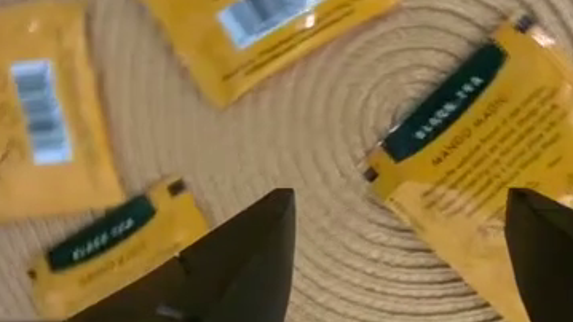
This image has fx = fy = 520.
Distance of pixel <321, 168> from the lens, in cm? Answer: Approximately 15.5 cm
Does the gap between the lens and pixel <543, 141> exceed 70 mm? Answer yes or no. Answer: Yes
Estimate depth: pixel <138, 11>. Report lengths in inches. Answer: Approximately 6.1 in
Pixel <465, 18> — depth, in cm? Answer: Approximately 13.5 cm
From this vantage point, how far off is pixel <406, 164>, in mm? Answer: Approximately 146 mm
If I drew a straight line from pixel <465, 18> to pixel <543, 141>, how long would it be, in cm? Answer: Approximately 4.0 cm
